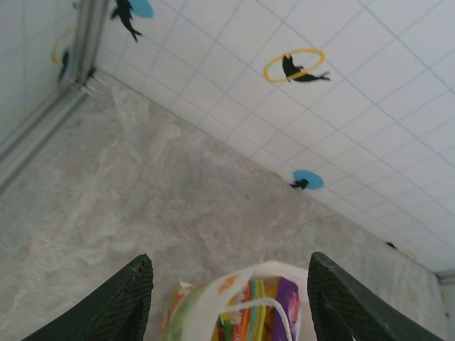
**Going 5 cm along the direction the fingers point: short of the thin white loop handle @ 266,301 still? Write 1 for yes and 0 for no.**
1

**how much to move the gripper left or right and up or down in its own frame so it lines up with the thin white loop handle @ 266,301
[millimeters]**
35 mm to the right, then 150 mm down

